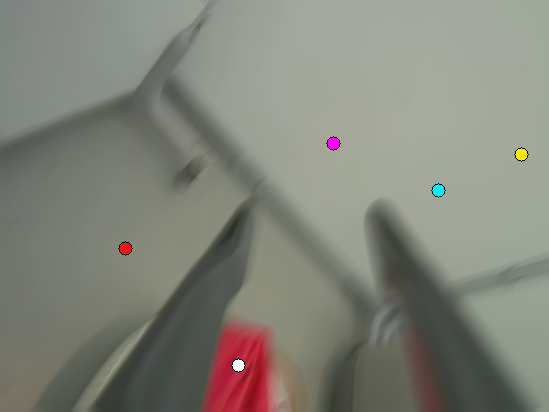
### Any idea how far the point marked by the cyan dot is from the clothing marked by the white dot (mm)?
~568 mm

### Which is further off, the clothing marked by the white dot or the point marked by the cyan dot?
The point marked by the cyan dot.

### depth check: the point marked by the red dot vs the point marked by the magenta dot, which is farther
The point marked by the magenta dot is farther.

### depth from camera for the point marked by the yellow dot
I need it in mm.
It's about 526 mm away.

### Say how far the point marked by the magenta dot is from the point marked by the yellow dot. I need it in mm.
About 403 mm.

